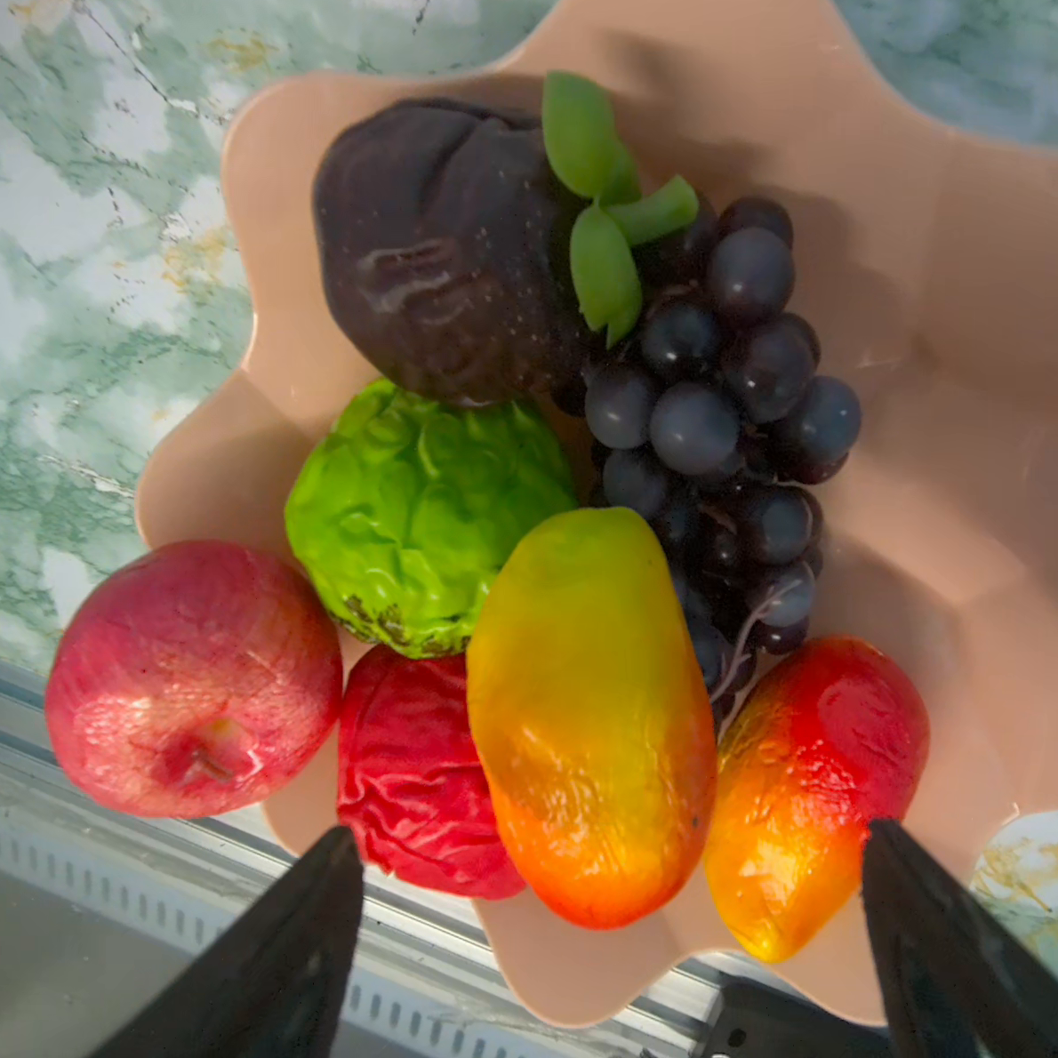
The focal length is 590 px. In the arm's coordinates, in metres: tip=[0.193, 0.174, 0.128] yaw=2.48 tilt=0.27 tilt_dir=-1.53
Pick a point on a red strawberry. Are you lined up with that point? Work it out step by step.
Red strawberry: pixel (420, 791)
Going straight down, the gripper lands at: (613, 801)
Gap right in the image ≈ -0.050 m
Gap up in the image ≈ -0.022 m
Image right, in the arm's axes = (cos(yaw), sin(yaw)) = (cos(2.48), sin(2.48)) = (-0.789, 0.614)
Image up, in the arm's axes = (-sin(yaw), cos(yaw)) = (-0.614, -0.789)
Move = gap right · image right + gap up · image up = -0.050 · (-0.789, 0.614) + (-0.022) · (-0.614, -0.789) = (0.053, -0.013) m
Goal = tip + move = (0.193, 0.174) + (0.053, -0.013) = (0.246, 0.161) m
Distance to move = √(0.053² + (-0.013)²) = 0.055 m
Lined up (within 0.02 m)? 0.055 ≥ 0.02, so no
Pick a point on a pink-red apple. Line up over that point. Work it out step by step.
Pink-red apple: pixel (188, 680)
Going straight down, the gripper lands at: (613, 801)
Gap right in the image ≈ -0.093 m
Gap up in the image ≈ 0.009 m
Image right, in the arm's axes = (cos(yaw), sin(yaw)) = (cos(2.48), sin(2.48)) = (-0.789, 0.614)
Image up, in the arm's axes = (-sin(yaw), cos(yaw)) = (-0.614, -0.789)
Move = gap right · image right + gap up · image up = -0.093 · (-0.789, 0.614) + 0.009 · (-0.614, -0.789) = (0.068, -0.064) m
Goal = tip + move = (0.193, 0.174) + (0.068, -0.064) = (0.261, 0.110) m
Distance to move = √(0.068² + (-0.064)²) = 0.093 m
Lined up to begin with (within 0.02 m)? 0.093 ≥ 0.02, so no
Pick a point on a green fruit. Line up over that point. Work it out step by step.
Green fruit: pixel (420, 514)
Going straight down, the gripper lands at: (613, 801)
Gap right in the image ≈ -0.046 m
Gap up in the image ≈ 0.040 m
Image right, in the arm's axes = (cos(yaw), sin(yaw)) = (cos(2.48), sin(2.48)) = (-0.789, 0.614)
Image up, in the arm's axes = (-sin(yaw), cos(yaw)) = (-0.614, -0.789)
Move = gap right · image right + gap up · image up = -0.046 · (-0.789, 0.614) + 0.040 · (-0.614, -0.789) = (0.012, -0.060) m
Goal = tip + move = (0.193, 0.174) + (0.012, -0.060) = (0.205, 0.114) m
Distance to move = √(0.012² + (-0.060)²) = 0.061 m
Lined up to begin with (within 0.02 m)? 0.061 ≥ 0.02, so no
